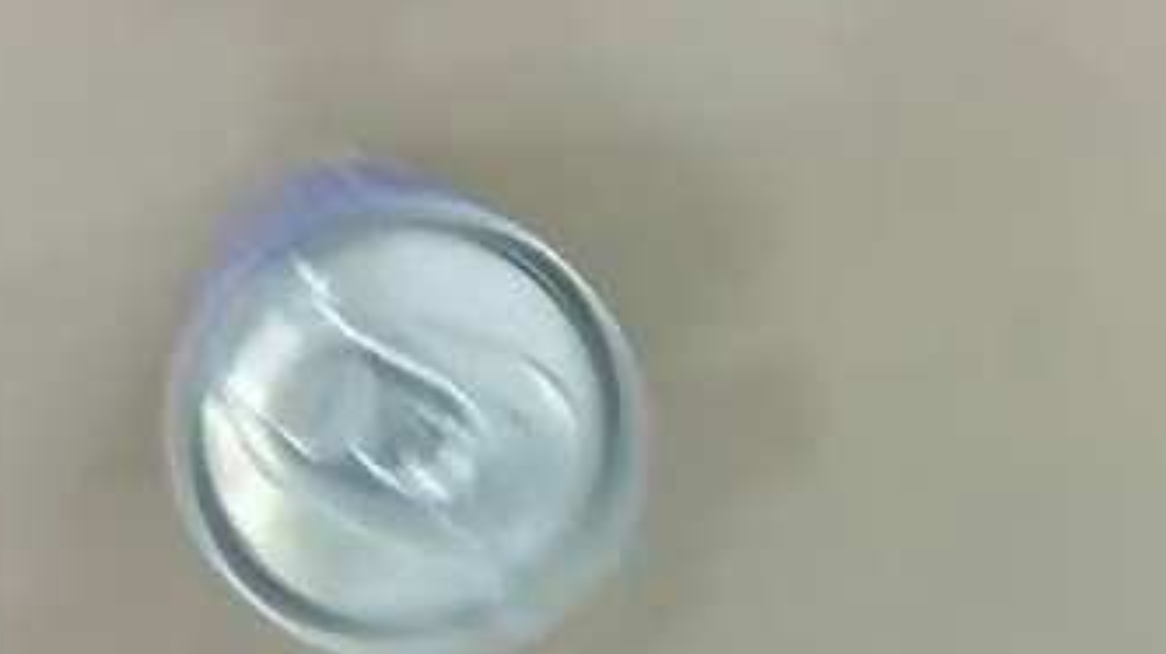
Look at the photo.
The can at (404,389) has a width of 5.6cm.
